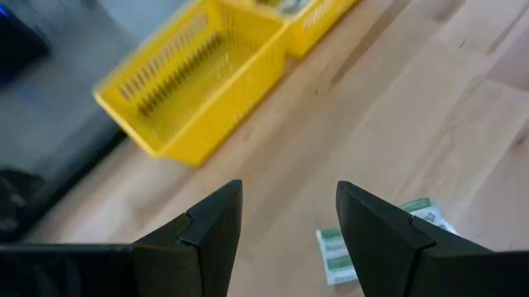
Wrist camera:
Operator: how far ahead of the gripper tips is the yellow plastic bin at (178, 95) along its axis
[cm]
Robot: Approximately 18.9 centimetres.
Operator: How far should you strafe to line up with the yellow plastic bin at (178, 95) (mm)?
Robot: 103 millimetres left, approximately.
